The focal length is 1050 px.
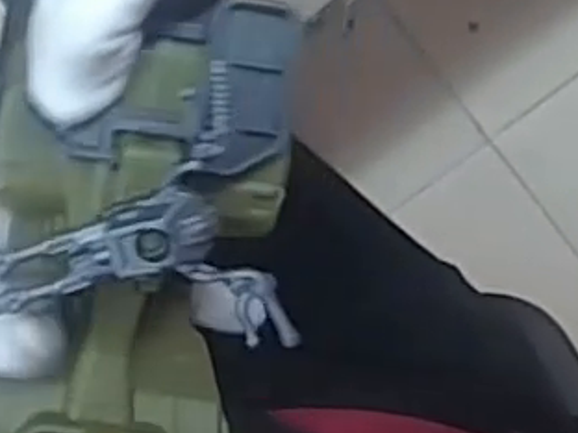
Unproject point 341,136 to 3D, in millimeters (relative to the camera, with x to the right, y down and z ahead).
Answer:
(51, -83, 1134)

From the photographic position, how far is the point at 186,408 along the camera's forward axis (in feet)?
1.024

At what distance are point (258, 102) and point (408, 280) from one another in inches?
11.89

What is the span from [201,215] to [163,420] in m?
0.083

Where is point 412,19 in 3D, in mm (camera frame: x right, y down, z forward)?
(125, -207, 1166)

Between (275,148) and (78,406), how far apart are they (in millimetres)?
94

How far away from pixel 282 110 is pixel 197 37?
0.030 meters

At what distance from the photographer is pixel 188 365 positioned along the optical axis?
1.051ft

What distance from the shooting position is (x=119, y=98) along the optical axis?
269 millimetres

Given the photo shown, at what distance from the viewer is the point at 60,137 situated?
267 mm

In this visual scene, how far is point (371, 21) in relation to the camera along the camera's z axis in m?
1.157

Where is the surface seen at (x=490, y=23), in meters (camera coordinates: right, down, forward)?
(0.204, -0.201, 1.167)

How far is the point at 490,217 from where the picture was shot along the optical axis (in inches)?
44.67

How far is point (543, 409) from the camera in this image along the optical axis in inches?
21.96

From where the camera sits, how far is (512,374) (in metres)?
0.563

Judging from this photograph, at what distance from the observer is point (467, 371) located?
548mm
